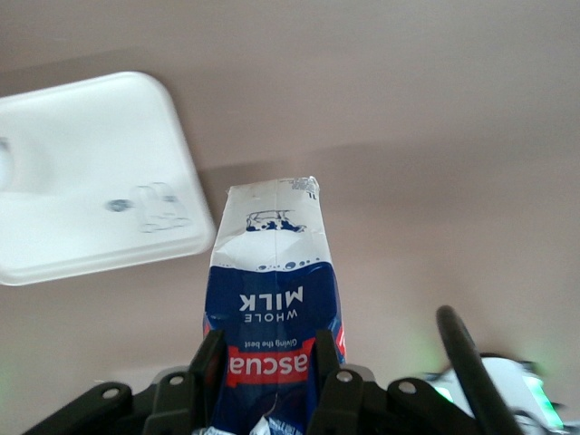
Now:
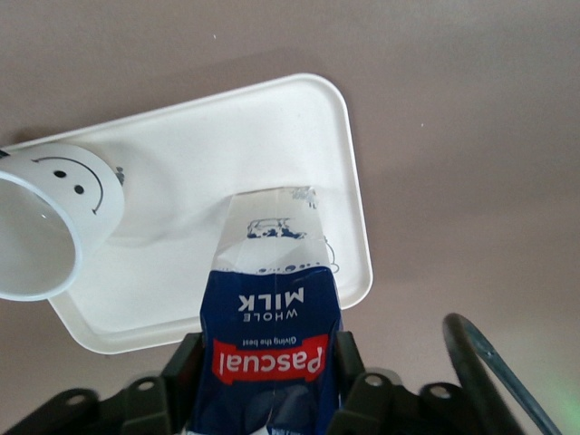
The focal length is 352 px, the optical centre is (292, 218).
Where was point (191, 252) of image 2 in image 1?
[68, 203]
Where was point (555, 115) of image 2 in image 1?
[336, 104]
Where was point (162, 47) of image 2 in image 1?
[17, 41]
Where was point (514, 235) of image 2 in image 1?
[324, 197]
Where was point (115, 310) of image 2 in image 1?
[15, 249]
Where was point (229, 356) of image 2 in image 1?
moved
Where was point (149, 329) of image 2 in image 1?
[46, 265]
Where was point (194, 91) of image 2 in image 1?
[49, 76]
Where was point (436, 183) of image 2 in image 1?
[253, 154]
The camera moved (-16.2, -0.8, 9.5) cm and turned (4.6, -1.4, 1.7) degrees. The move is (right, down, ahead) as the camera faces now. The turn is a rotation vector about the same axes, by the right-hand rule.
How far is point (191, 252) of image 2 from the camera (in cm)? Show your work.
In image 1: (68, 203)
Lens distortion: small
Without the rotation = (68, 203) rotated by (-4.6, 1.4, -1.7) degrees = (80, 238)
Shift in x = 80 − 191 = -111 px
Pixels from centre = 80 − 292 = -212 px
Depth = (focal length × move right − pixels from centre × move ahead) ÷ shift = (352 × (-16.2) − (-212) × 9.5) ÷ (-111) = (-5702.4 − (-2014)) ÷ (-111) = -3688.4 ÷ (-111) = 33.2 cm
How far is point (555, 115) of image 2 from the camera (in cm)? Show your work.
In image 1: (336, 104)
Lens distortion: small
Without the rotation = (336, 104) rotated by (-4.6, 1.4, -1.7) degrees = (341, 133)
Shift in x = 341 − 555 = -214 px
Pixels from centre = 341 − 292 = 49 px
Depth = (focal length × move right − pixels from centre × move ahead) ÷ shift = (352 × (-16.2) − 49 × 9.5) ÷ (-214) = (-5702.4 − 465.5) ÷ (-214) = -6167.9 ÷ (-214) = 28.8 cm
